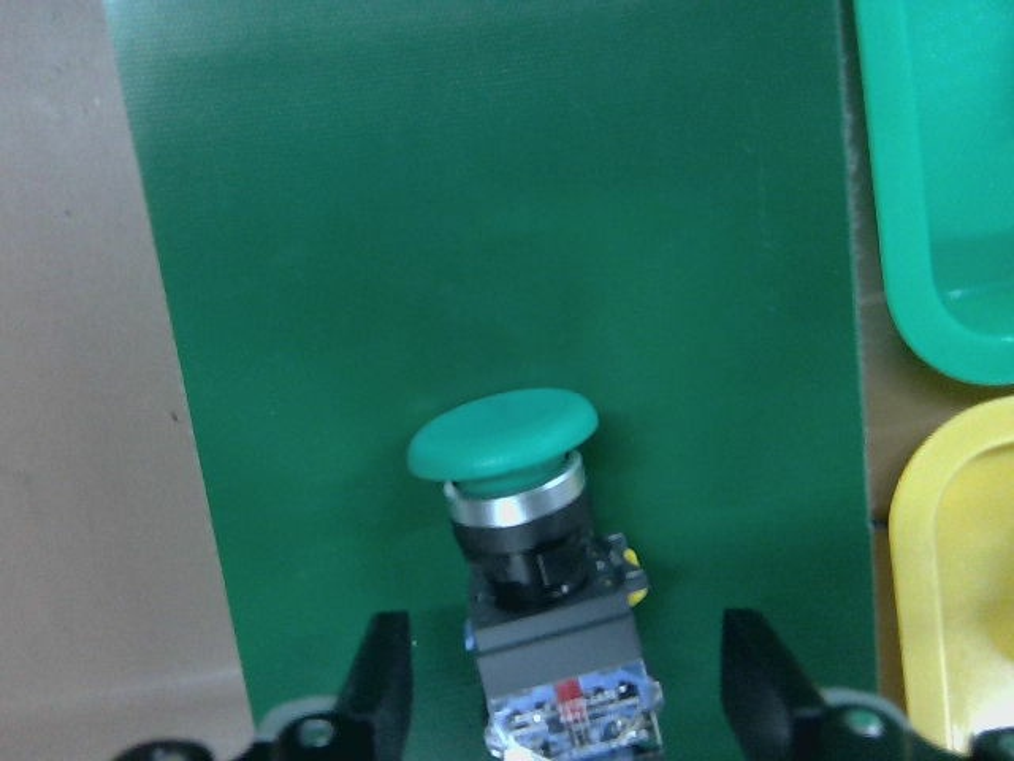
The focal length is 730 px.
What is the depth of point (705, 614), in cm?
17.1
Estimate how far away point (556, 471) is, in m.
0.141
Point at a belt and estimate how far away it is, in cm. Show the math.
Pixel: (477, 191)
Opposite edges: (188, 392), (859, 359)
Span in the image = √((859 - 188)² + (392 - 359)²) = 672 px
True span ≈ 14.7 cm
Distance from the camera = focal length · true span / span in the image = 730 · 14.7 / 672 = 16.0 cm
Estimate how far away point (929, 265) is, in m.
0.205
